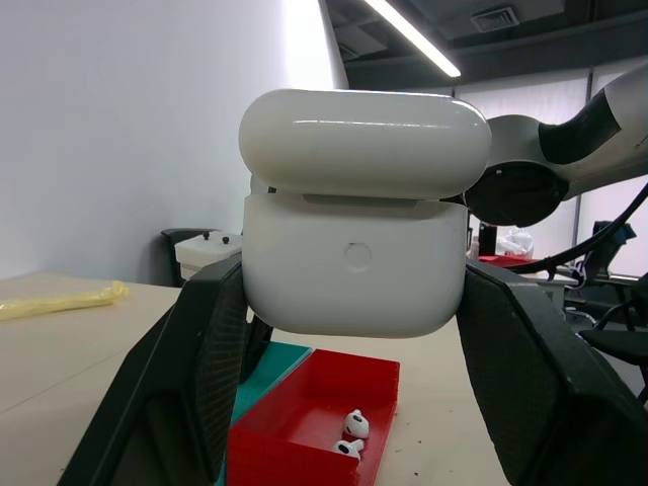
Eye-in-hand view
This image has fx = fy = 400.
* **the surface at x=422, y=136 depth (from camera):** 7.5 cm
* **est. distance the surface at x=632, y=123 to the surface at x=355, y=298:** 28.0 cm
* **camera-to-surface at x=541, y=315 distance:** 6.7 cm
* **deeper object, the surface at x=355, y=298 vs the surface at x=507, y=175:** the surface at x=507, y=175
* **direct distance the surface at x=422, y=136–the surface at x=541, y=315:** 3.8 cm
